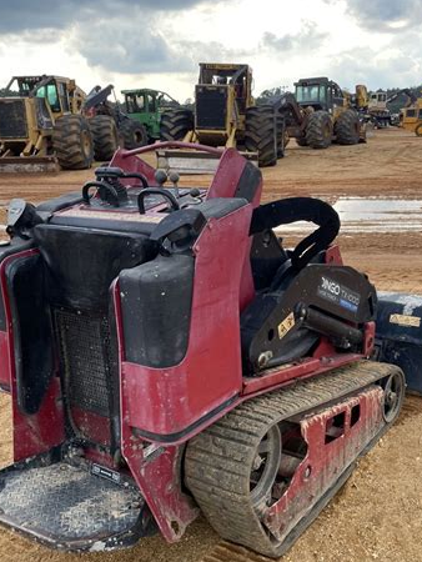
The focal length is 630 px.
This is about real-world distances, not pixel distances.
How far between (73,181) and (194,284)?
14026 millimetres

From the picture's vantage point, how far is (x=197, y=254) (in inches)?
98.1

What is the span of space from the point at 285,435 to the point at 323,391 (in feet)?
1.05

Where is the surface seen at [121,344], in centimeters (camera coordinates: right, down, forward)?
(-35, 25, 249)

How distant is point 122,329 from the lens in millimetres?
2478

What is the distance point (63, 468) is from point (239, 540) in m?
0.95

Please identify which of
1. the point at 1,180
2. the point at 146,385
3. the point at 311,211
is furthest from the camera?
the point at 1,180

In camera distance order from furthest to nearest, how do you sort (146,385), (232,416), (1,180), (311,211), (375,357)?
(1,180) > (375,357) > (311,211) > (232,416) > (146,385)

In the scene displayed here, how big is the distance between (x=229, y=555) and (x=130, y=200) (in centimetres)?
188

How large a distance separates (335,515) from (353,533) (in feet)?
0.57

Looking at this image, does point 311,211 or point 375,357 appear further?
point 375,357

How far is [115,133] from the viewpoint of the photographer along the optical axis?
20566mm

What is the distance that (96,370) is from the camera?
3.10 meters

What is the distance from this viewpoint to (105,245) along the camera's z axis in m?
2.79

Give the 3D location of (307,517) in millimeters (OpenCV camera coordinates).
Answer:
(498, 1218, 3211)

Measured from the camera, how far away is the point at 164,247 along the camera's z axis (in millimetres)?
2477

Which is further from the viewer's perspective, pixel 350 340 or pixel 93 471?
pixel 350 340

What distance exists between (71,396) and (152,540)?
88 cm

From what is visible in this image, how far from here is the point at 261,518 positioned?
9.48 feet

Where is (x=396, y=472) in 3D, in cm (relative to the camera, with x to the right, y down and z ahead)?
(113, 117, 379)

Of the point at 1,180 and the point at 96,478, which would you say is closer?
the point at 96,478

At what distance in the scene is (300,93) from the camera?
26290mm

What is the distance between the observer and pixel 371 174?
16.6 m
